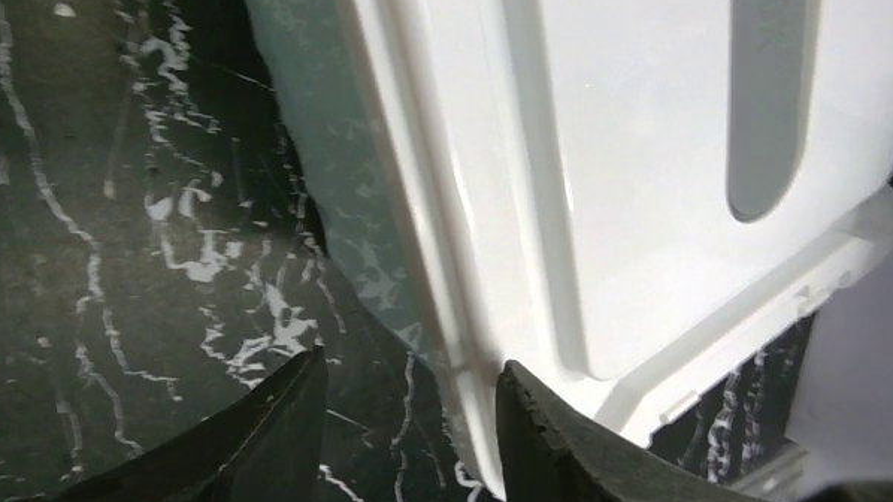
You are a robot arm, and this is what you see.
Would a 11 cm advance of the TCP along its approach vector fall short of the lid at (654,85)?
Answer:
no
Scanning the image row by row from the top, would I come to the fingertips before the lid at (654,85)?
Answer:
no
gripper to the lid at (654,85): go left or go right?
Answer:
right
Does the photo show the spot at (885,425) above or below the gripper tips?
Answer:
below
